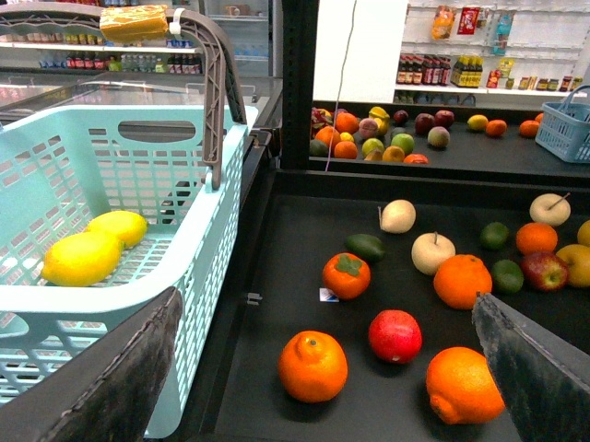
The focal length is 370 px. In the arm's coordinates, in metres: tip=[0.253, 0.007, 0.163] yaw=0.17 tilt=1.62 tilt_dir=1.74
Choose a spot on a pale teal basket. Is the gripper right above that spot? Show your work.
Pale teal basket: pixel (199, 239)
Spot straight below the gripper: below the image
Offset right in the image ~ -0.063 m
Offset up in the image ~ 0.110 m
Image right, in the arm's axes = (cos(yaw), sin(yaw)) = (cos(0.17), sin(0.17)) = (0.986, 0.169)
Image up, in the arm's axes = (-sin(yaw), cos(yaw)) = (-0.169, 0.986)
Move = offset right * image right + offset up * image up = -0.063 * (0.986, 0.169) + 0.110 * (-0.169, 0.986) = (-0.081, 0.098) m
New position = tip + move = (0.253, 0.007) + (-0.081, 0.098) = (0.172, 0.105) m
Distance to move = sqrt((-0.081)**2 + 0.098**2) = 0.127 m
Lined up (within 0.02 m)? 0.127 >= 0.02, so no
